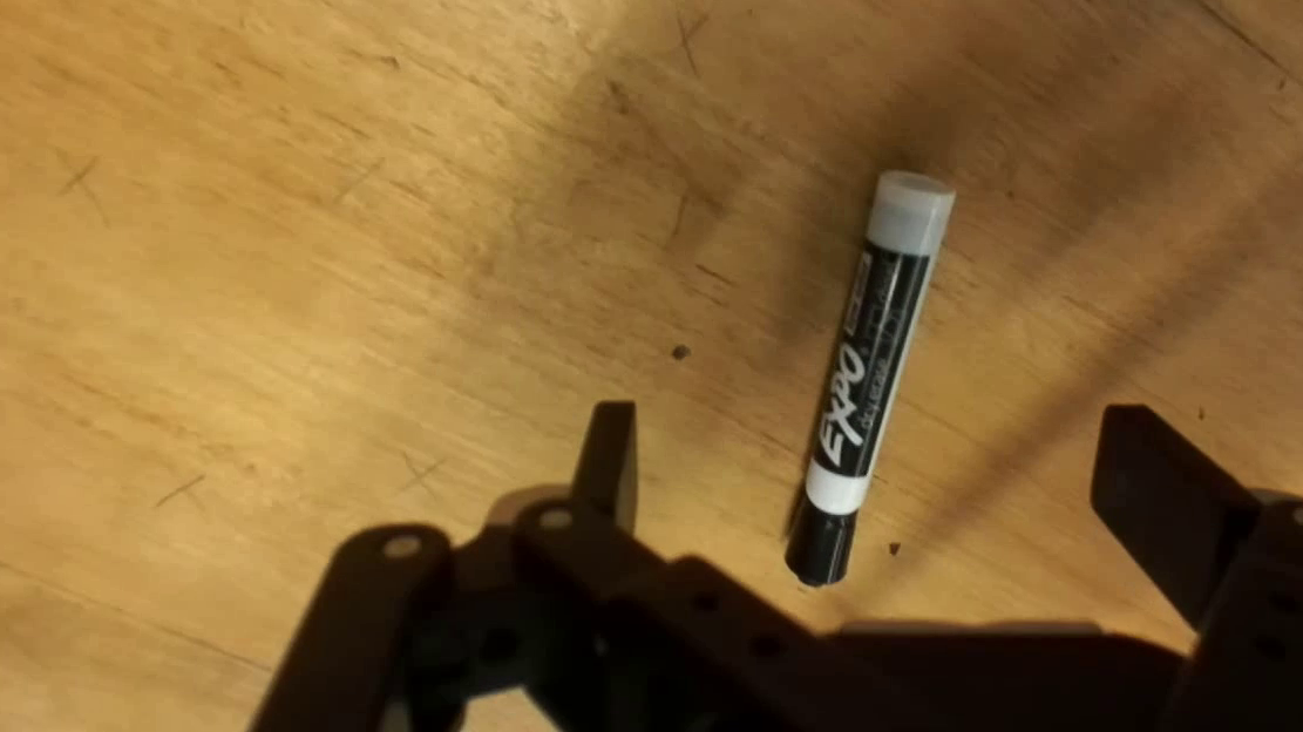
the marker length: 113 mm
the marker physical width: 18 mm
